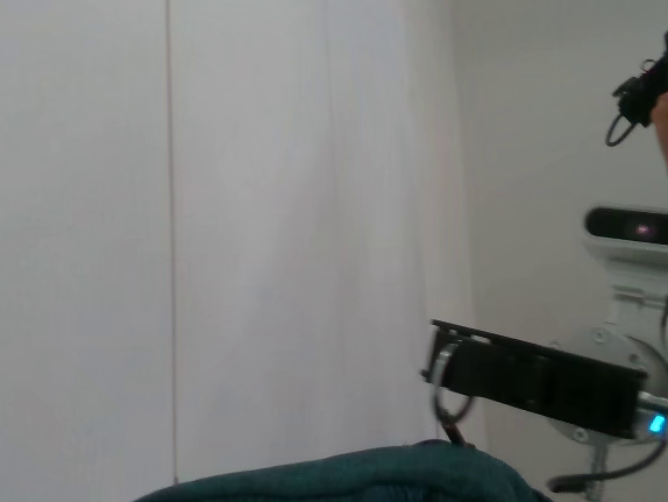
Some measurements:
**Question:** I want to know how far the surface at (136, 36) is from the camera.
[a] 65.2 centimetres
[b] 126.1 centimetres
**Answer:** a

**Question:** Please verify whether the lens is less than 130 centimetres from the surface at (80, 132).
[a] Yes
[b] No
**Answer:** a

**Question:** Estimate the real-world distance between the surface at (249, 234) and the surface at (530, 55).
[a] 205.9 centimetres
[b] 111.9 centimetres
**Answer:** b

**Question:** How far are the surface at (38, 172) and the surface at (80, 132) from each other?
[a] 5.9 centimetres
[b] 21.0 centimetres
[c] 11.2 centimetres
**Answer:** a

**Question:** Camera-to-surface at (249, 234) range?
[a] 17.1 centimetres
[b] 36.6 centimetres
[c] 78.4 centimetres
**Answer:** c

**Question:** The surface at (530, 55) vs the surface at (38, 172): is the first one farther from the camera?
[a] Yes
[b] No
**Answer:** a

